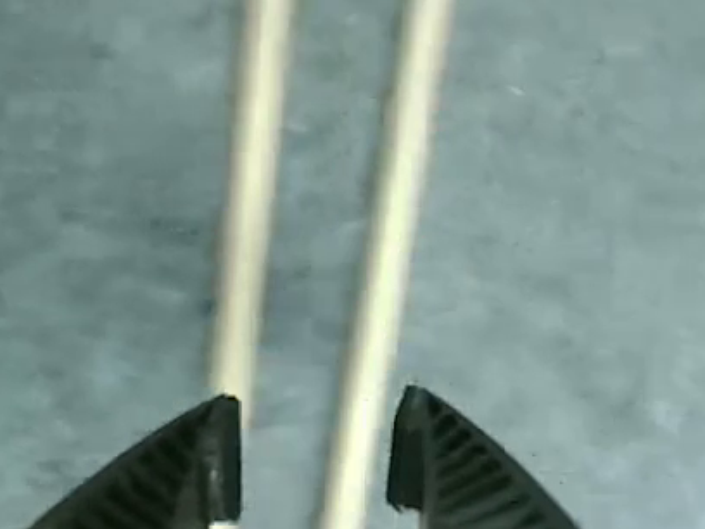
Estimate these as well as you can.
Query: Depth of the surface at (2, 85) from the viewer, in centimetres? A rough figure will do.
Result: 17 cm
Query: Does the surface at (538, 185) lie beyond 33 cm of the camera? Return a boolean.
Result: false
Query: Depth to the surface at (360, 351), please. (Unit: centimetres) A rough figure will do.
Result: 18 cm
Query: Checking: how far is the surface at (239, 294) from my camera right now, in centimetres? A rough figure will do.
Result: 18 cm
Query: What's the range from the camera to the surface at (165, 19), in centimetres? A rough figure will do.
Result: 18 cm
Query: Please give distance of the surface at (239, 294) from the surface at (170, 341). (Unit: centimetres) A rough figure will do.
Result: 2 cm
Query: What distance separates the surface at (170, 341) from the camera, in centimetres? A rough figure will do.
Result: 17 cm
